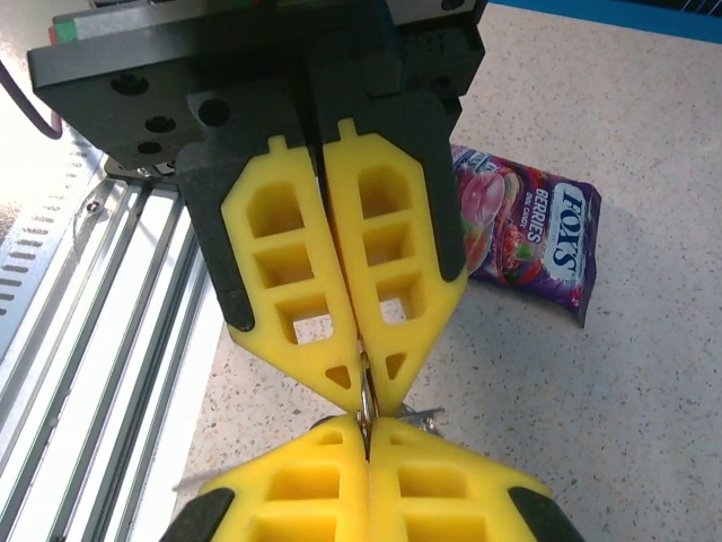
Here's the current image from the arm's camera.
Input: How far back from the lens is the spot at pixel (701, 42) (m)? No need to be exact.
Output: 0.54
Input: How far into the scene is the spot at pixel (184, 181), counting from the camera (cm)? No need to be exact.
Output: 9
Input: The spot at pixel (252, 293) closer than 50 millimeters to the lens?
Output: no
